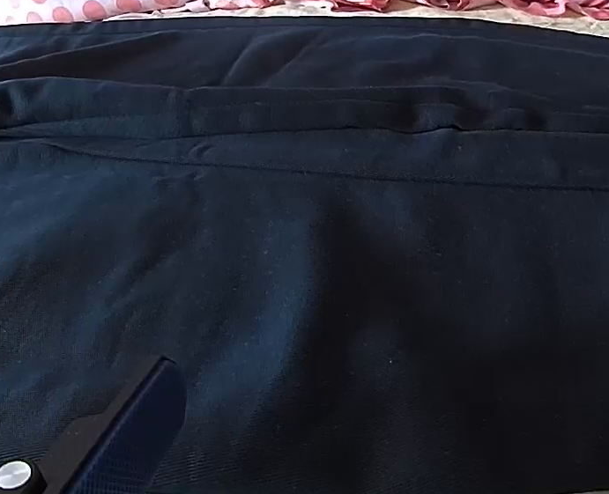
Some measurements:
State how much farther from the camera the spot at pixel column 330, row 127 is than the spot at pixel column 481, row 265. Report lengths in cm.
7.6
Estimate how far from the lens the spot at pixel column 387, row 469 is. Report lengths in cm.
12.8
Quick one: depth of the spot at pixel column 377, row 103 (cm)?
25.8
